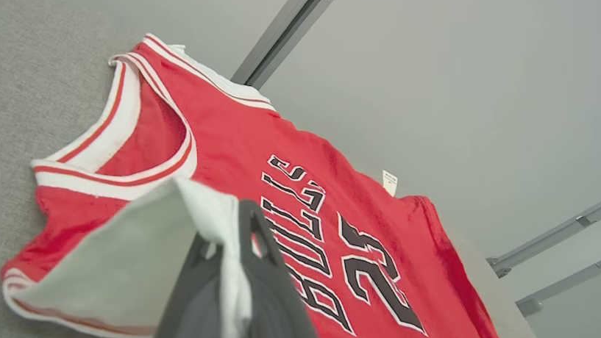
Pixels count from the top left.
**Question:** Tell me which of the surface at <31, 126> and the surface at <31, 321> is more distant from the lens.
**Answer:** the surface at <31, 126>

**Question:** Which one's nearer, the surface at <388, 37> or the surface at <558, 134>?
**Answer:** the surface at <388, 37>

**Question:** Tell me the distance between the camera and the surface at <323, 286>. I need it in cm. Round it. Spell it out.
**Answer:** twenty-six centimetres

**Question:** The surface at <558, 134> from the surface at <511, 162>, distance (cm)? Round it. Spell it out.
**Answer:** eleven centimetres

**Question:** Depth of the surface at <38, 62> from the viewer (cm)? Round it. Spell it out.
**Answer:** twenty-two centimetres

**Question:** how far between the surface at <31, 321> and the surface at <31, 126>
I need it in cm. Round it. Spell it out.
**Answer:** eleven centimetres

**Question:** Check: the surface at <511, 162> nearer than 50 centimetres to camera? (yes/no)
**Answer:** no

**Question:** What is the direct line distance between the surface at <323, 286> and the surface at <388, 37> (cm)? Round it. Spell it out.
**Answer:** fifty-eight centimetres

